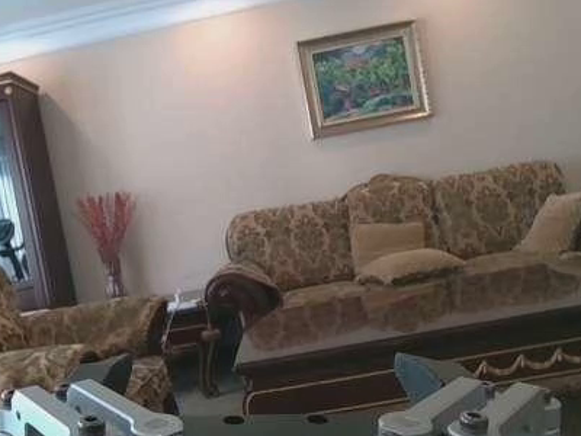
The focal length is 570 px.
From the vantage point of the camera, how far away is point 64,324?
2383 mm

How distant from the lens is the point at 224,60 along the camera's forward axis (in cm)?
385.8

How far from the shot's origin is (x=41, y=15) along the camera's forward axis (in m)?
3.74

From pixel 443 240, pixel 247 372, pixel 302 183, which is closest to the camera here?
pixel 247 372

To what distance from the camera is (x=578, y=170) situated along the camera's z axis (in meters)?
3.89

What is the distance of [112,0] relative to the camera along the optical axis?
3.78 metres

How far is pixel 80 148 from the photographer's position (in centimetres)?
383.2

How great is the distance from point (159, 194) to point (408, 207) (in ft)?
5.37

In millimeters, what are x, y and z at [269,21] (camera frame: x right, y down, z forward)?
(-146, -1315, 3865)

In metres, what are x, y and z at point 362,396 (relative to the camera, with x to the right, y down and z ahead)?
(0.214, 0.537, 1.737)

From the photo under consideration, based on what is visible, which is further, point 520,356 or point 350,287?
point 350,287

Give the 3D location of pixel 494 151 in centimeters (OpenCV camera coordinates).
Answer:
(132.2, -42.9, 388.9)

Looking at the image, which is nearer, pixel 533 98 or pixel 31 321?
pixel 31 321

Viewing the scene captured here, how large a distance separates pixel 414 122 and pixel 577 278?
6.506 feet

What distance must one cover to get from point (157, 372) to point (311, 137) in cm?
219.2

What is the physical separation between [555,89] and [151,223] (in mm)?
2790

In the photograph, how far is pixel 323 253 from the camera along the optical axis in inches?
139.08

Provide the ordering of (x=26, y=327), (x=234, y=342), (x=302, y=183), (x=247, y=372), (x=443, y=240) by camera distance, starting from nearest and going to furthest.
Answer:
(x=247, y=372) → (x=26, y=327) → (x=234, y=342) → (x=443, y=240) → (x=302, y=183)

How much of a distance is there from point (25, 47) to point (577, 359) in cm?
374.4

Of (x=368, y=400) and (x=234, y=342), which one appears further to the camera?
(x=234, y=342)

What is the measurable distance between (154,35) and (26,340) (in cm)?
240.4

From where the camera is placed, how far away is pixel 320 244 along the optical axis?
3544 mm

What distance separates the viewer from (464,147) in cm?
388.9
